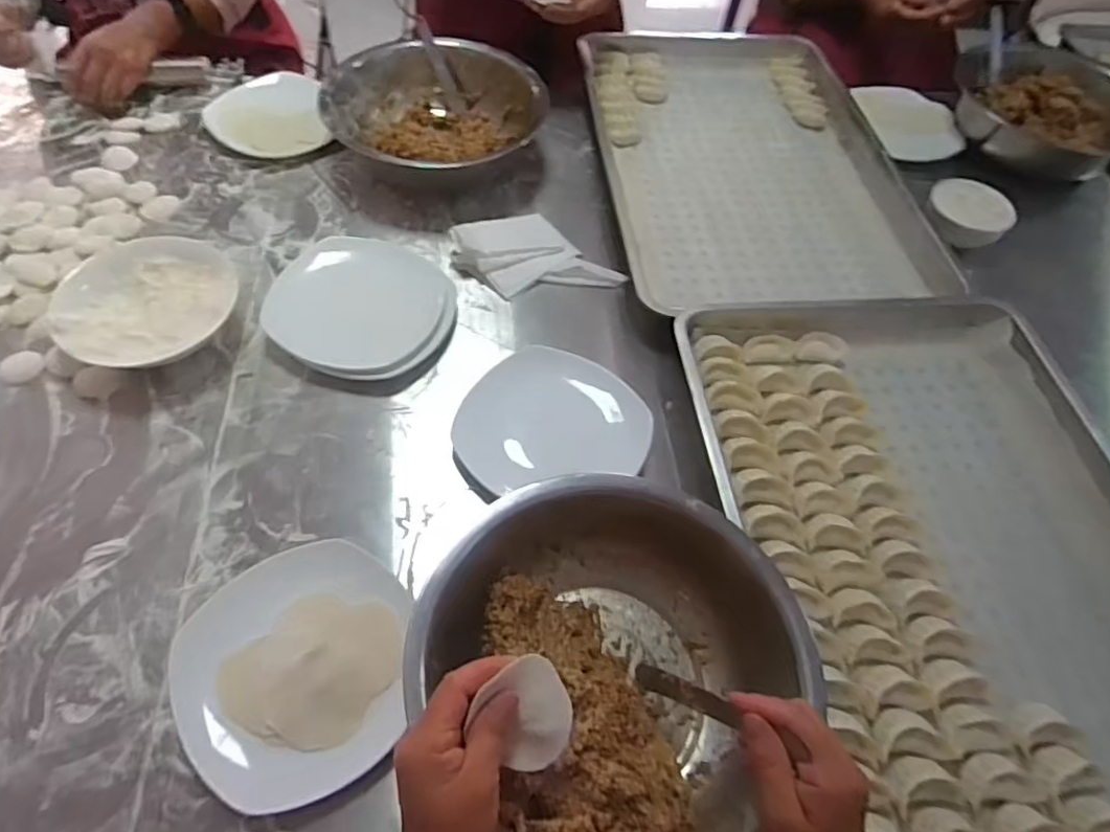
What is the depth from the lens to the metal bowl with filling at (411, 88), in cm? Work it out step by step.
Opposite edges: (319, 111), (548, 111)
Real size parallel to the image plane ≈ 30.3 cm
Size in pixels = 548 - 319 = 229 px
Focal length ≈ 660 px
Distance = focal length · real size / size in pixels = 660 · 30.3 / 229 = 87.3 cm
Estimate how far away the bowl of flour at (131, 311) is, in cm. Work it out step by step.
Opposite edges: (48, 334), (237, 272)
Real size parallel to the image plane ≈ 20.8 cm
Size in pixels = √((237 - 48)² + (334 - 272)²) = 199 px
Distance = focal length · real size / size in pixels = 660 · 20.8 / 199 = 69.0 cm
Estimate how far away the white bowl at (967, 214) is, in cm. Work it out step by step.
Opposite edges: (928, 212), (1017, 212)
Real size parallel to the image plane ≈ 11.0 cm
Size in pixels = 1017 - 928 = 89 px
Distance = focal length · real size / size in pixels = 660 · 11.0 / 89 = 81.6 cm
